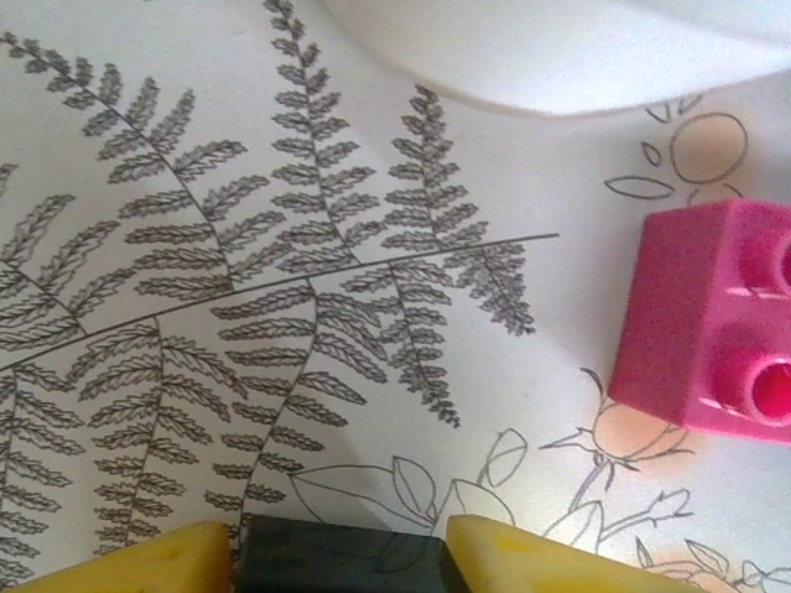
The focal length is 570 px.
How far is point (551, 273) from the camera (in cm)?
9.3
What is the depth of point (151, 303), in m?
0.091
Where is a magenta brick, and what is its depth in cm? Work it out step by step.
Position in the image: (705, 349)
Edge pixels: (699, 207), (699, 429)
Apparent size = 429 - 207 = 222 px
Actual size ≈ 3.1 cm
Distance = focal length · actual size / apparent size = 570 · 3.1 / 222 = 8.0 cm
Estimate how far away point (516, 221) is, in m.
0.092
